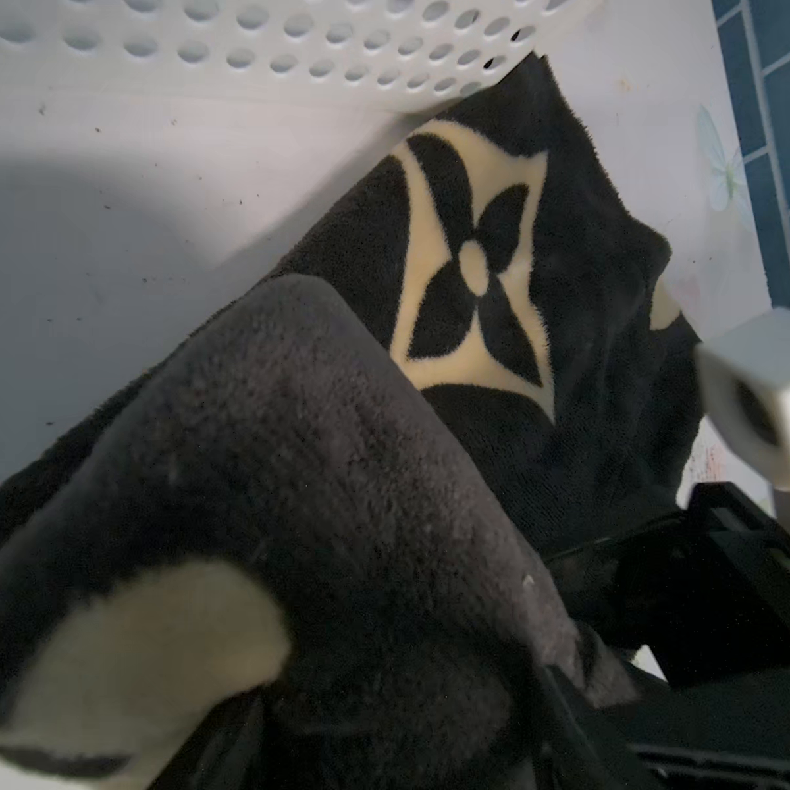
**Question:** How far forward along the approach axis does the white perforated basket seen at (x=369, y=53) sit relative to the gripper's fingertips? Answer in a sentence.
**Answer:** The approach depth from the fingertips to the white perforated basket is about 4.4 inches.

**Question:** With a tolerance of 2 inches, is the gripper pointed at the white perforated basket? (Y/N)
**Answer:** N

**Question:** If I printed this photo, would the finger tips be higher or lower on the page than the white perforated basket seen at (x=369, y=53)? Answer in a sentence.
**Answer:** The finger tips are lower in the photo.

